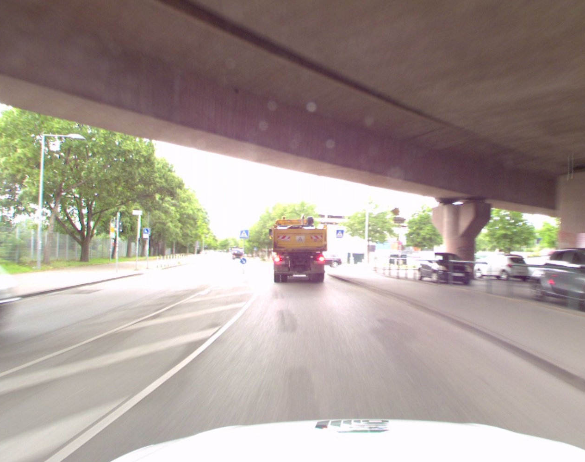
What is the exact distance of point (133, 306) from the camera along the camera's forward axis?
1306cm

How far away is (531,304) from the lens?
10779 millimetres

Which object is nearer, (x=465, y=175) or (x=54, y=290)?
(x=54, y=290)

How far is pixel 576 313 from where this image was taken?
29.8 feet

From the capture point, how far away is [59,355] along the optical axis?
722 cm

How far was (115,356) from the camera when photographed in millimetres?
7022

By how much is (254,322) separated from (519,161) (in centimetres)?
2135

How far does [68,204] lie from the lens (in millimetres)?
37925

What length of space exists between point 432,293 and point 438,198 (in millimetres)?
15717

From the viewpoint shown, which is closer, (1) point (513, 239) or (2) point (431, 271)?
(2) point (431, 271)

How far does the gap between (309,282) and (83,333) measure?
45.3 ft

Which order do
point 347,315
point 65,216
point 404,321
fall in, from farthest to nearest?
point 65,216, point 347,315, point 404,321

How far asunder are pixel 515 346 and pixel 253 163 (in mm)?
17788

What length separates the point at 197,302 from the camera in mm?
13681

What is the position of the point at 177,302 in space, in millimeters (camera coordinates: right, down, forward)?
(-3303, 2125, 13722)

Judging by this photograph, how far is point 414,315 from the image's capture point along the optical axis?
1000 centimetres

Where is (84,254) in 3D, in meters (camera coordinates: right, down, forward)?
(-17.20, 2.06, 40.39)

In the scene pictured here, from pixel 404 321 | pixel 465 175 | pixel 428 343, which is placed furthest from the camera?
pixel 465 175

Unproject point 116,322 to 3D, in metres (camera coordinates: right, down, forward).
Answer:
(-3.78, 2.00, 10.34)

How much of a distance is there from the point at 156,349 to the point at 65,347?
64.4 inches

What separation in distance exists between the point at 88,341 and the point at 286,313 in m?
4.39

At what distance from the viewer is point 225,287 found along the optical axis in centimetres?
1917
